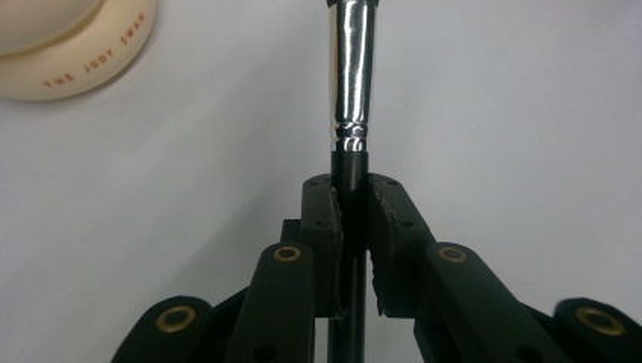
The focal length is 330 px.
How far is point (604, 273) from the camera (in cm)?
15.8
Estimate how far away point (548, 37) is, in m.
0.187
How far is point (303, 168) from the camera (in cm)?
16.2
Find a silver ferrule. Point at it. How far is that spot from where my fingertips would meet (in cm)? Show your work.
Where the fingertips would meet: at (349, 203), depth ≈ 11.4 cm
Silver ferrule: at (349, 93), depth ≈ 8.6 cm
Forward = object depth − fingertip depth = 8.6 − 11.4 = -2.8 cm
Right of the fingertips ≈ -0.2 cm
Down from the fingertips ≈ -3.1 cm
Total distance = √(forward² + right² + down²) = √((-2.8)² + (-0.2)² + (-3.1)²) = 4.2 cm
